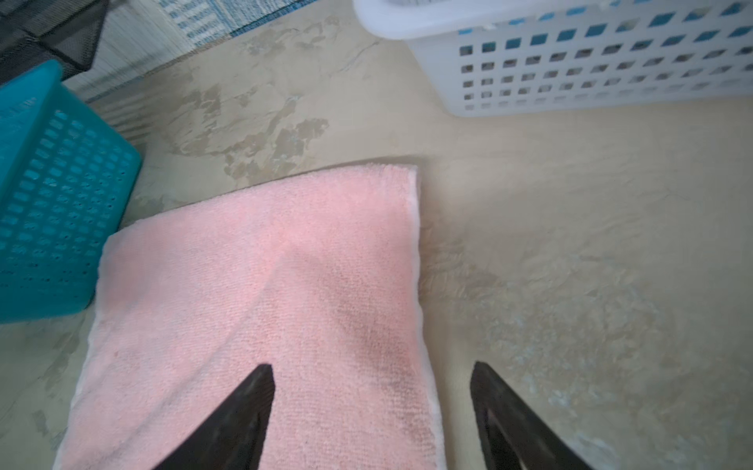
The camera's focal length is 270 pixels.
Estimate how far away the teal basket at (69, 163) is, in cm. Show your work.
Actual size ≈ 21.6 cm
Edges: (70, 93), (70, 313)
Size in pixels = 313 − 93 = 220 px
Depth = focal length × actual size / size in pixels = 270 × 21.6 / 220 = 26.5 cm
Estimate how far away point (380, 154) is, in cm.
22.4
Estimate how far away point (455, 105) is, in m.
0.185
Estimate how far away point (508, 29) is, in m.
0.116
